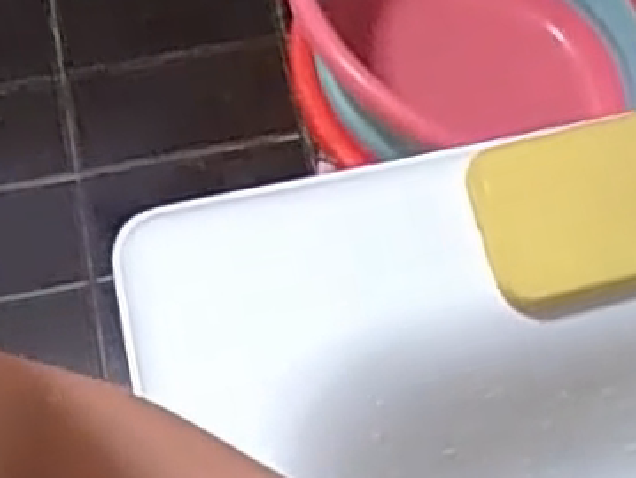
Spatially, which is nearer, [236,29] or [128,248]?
[128,248]

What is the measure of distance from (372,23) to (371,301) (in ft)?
1.837

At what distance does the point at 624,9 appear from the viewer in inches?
42.10

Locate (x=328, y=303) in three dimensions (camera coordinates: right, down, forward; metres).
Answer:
(0.005, 0.032, 0.585)

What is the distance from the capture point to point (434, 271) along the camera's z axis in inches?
22.96

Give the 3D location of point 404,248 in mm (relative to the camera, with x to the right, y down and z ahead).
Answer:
(43, 5, 587)

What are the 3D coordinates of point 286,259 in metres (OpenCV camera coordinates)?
(-0.016, 0.010, 0.591)

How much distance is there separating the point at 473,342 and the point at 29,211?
1192 millimetres

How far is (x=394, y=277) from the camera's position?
585 millimetres

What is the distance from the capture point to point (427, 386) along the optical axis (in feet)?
1.924

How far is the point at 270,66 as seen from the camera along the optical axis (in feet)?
5.629

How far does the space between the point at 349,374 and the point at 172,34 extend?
4.242 ft

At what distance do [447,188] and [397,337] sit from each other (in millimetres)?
79

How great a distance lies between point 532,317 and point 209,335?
16.1 centimetres

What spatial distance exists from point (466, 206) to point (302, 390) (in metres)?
0.124

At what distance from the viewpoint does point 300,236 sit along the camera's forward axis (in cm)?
59.2

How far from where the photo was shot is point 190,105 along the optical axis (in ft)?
5.515

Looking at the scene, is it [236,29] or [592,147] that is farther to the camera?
[236,29]

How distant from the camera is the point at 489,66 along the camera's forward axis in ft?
3.603

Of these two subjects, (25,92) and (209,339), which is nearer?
(209,339)

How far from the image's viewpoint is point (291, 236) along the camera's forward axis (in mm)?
593
